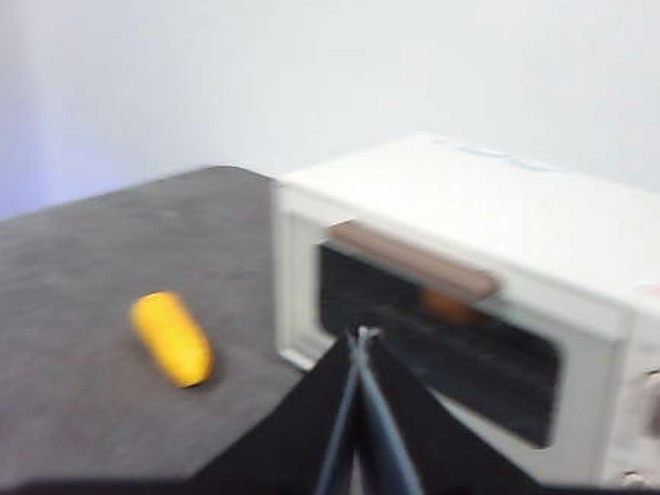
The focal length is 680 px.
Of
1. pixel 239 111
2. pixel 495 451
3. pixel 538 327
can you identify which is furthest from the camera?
pixel 239 111

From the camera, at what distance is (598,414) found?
0.428 metres

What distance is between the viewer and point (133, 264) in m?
0.841

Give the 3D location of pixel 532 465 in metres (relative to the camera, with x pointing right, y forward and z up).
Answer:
(0.143, 0.483, -0.154)

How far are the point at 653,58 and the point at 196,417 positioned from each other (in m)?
0.575

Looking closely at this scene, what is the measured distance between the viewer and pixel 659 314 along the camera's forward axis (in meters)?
0.380

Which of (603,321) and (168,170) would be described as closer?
(603,321)

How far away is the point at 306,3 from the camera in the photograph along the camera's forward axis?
38.04 inches

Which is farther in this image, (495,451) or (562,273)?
(562,273)

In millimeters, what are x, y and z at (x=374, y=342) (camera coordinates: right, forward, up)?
(8, 125, -17)

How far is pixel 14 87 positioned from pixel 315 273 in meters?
1.192

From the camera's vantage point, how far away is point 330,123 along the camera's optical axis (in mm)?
1023

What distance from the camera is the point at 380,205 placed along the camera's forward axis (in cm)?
51.5

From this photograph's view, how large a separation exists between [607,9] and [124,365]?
610 millimetres

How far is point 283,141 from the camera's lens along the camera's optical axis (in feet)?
3.618

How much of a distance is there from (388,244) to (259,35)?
0.659 meters

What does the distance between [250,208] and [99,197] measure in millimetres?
225

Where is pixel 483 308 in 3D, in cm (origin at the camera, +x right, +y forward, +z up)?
(10.6, 46.8, -4.2)

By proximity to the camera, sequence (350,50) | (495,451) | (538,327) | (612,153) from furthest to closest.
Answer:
1. (350,50)
2. (612,153)
3. (538,327)
4. (495,451)

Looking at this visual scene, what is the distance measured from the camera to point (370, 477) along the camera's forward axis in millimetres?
113

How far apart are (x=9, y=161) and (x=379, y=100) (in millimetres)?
1000

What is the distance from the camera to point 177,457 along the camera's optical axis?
0.551 m
